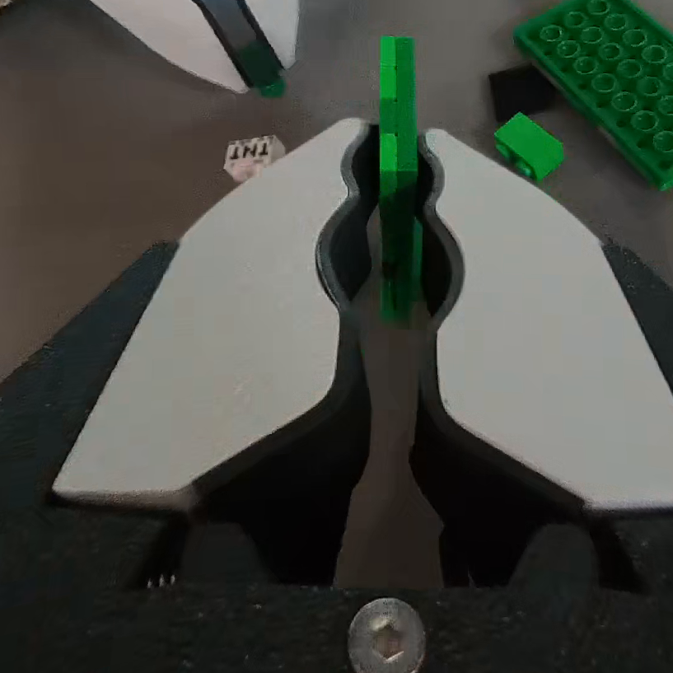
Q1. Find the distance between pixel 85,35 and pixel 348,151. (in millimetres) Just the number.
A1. 211

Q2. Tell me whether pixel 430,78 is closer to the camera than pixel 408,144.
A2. No.

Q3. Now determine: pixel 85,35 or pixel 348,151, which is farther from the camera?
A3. pixel 85,35

